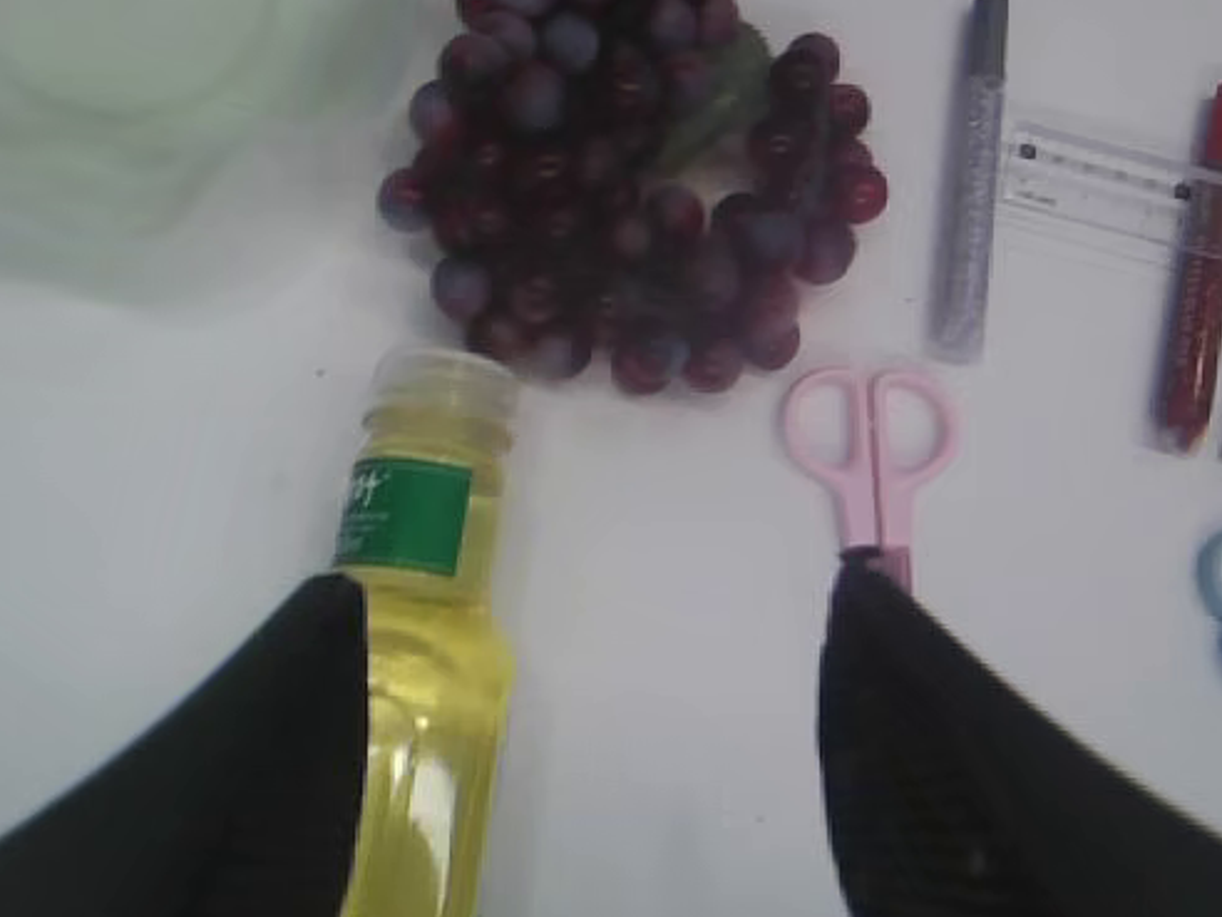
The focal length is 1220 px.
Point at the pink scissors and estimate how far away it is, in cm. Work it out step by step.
Pixel: (873, 488)
Endpoints: (786, 439), (923, 484)
Size in the image = sqrt((923 - 786)^2 + (484 - 439)^2) = 144 px
Physical size: about 4.2 cm
Depth = focal length * physical size / size in the image = 1220 * 4.2 / 144 = 35.6 cm
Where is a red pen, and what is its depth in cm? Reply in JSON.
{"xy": [1185, 388], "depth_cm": 37.1}
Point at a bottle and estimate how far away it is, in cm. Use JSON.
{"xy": [418, 528], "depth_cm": 29.8}
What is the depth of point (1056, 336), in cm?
38.2
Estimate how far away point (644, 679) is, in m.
0.34
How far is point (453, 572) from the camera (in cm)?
29.7
